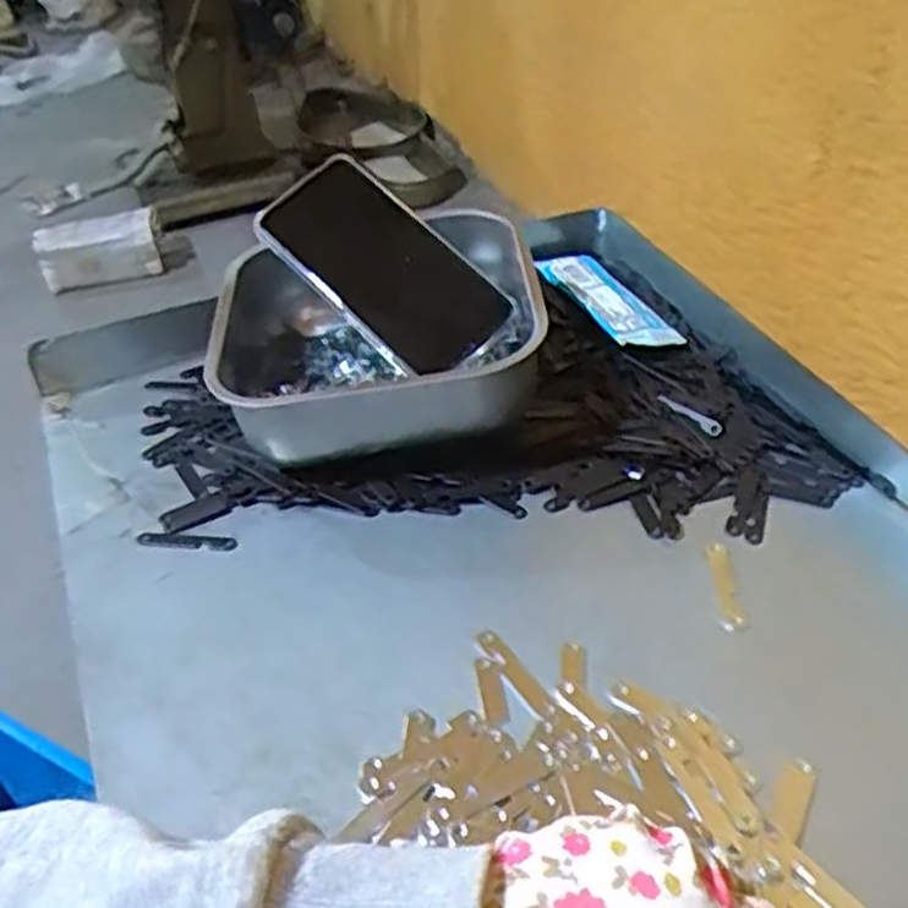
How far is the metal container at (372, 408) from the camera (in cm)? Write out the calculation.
Edge pixels: (203, 372), (546, 307)
True size ≈ 20.0 cm
Size in the image = √((546 − 203)² + (372 − 307)²) = 349 px
Focal length ≈ 960 px
Depth = focal length × true size ÷ size in the image = 960 × 20.0 ÷ 349 = 55.0 cm
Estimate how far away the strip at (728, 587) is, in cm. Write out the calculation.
Edge pixels: (714, 543), (736, 630)
True size ≈ 4.2 cm
Size in the image = √((736 − 714)² + (630 − 543)²) = 90 px
Depth = focal length × true size ÷ size in the image = 960 × 4.2 ÷ 90 = 44.8 cm
